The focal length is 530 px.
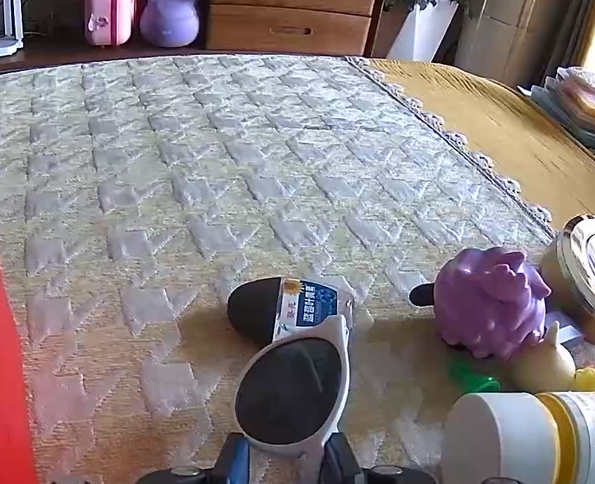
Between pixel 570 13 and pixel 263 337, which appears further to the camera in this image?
pixel 570 13

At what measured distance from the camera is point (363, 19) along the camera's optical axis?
154.0 centimetres

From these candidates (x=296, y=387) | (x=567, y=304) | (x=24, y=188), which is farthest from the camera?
(x=24, y=188)

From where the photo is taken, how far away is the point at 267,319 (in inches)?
8.31

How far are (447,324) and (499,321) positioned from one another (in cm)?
2.4

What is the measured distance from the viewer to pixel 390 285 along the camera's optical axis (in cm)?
26.1

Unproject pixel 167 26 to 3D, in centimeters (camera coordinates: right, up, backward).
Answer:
(-36.8, 63.7, -141.5)

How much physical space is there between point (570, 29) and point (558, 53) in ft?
0.33

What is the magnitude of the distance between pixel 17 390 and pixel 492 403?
160 millimetres

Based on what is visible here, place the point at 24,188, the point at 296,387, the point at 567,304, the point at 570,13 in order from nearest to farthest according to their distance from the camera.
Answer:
the point at 296,387 → the point at 567,304 → the point at 24,188 → the point at 570,13

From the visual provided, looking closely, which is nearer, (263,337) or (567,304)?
(263,337)

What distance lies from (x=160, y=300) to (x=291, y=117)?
218 millimetres

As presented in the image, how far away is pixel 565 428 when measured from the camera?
0.15 meters

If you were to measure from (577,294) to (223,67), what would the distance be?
362mm

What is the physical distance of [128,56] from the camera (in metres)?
1.43

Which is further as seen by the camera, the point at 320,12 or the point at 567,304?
the point at 320,12

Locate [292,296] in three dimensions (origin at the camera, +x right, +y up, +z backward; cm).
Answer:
(-0.2, -2.3, -21.9)

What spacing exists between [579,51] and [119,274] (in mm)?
1691

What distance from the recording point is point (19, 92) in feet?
1.23

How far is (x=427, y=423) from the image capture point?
197 millimetres

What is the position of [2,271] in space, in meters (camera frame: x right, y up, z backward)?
(-0.143, -0.010, -0.228)

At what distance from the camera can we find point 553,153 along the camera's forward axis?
460 millimetres

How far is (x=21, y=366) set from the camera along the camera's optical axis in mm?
180
